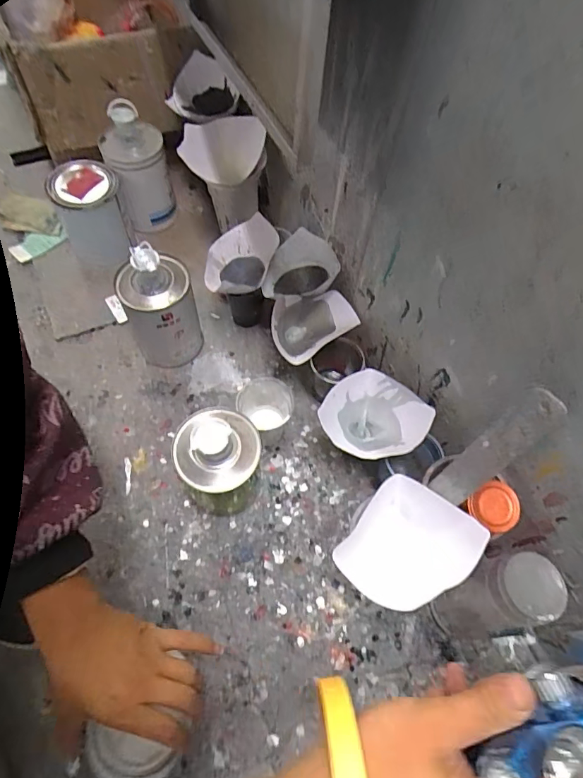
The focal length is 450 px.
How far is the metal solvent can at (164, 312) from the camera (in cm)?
63.9
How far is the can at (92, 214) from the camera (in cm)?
74.5
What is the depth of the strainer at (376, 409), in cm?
56.0
